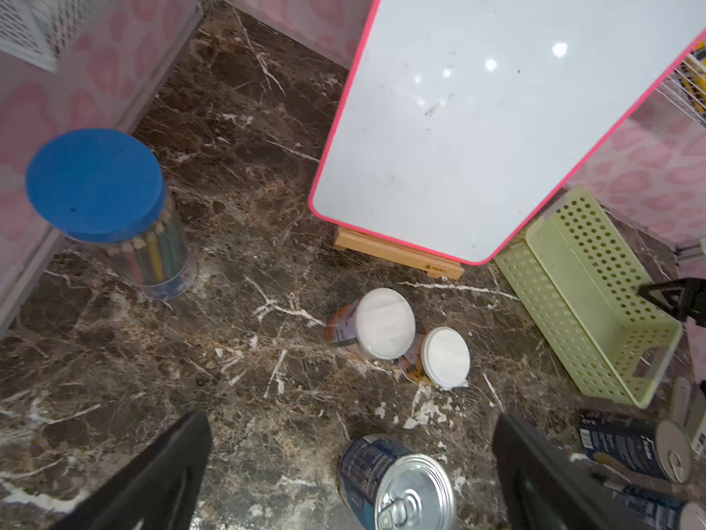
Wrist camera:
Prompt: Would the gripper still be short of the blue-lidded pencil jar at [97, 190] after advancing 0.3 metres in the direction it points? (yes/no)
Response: no

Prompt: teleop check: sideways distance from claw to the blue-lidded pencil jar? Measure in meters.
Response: The left-right offset of the blue-lidded pencil jar with respect to the end effector is 0.150 metres to the left.

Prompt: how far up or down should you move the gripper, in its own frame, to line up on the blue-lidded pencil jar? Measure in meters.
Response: Relative to where the jaws point in the wrist view, the blue-lidded pencil jar is 0.038 metres up.

